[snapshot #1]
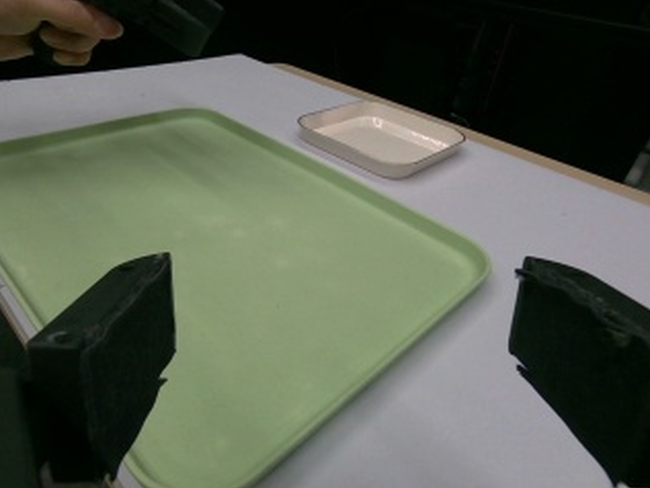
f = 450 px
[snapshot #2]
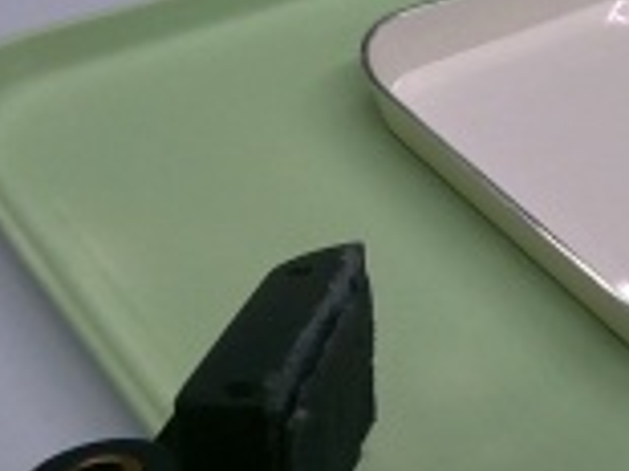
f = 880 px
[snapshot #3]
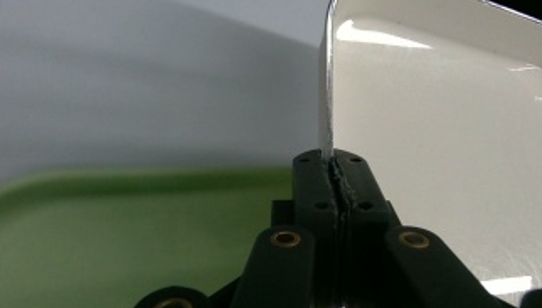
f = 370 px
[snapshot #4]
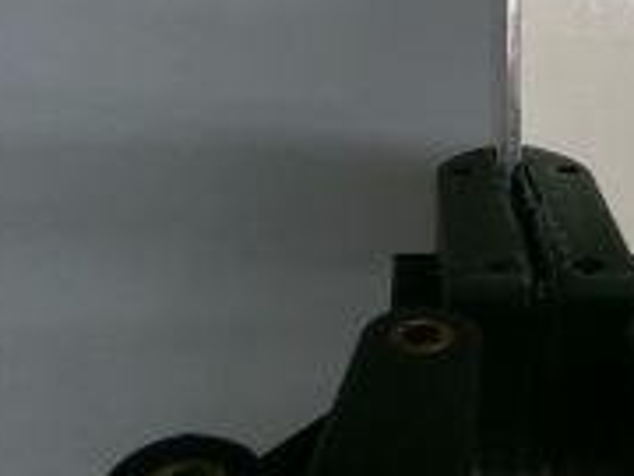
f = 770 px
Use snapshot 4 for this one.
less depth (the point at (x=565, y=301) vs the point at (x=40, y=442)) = point at (x=565, y=301)
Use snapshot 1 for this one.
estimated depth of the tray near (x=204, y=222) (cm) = 33.3
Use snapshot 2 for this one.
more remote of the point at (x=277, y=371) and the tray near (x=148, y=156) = tray near (x=148, y=156)
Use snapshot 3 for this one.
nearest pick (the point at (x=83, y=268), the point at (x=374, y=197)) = point at (x=374, y=197)
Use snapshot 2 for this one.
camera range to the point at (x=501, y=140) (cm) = 26.0
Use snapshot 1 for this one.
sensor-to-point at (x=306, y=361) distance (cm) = 23.9
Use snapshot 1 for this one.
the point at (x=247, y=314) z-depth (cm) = 26.1
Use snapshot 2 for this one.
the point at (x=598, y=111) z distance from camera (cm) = 27.1
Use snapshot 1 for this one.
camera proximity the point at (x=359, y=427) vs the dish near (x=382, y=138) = point at (x=359, y=427)
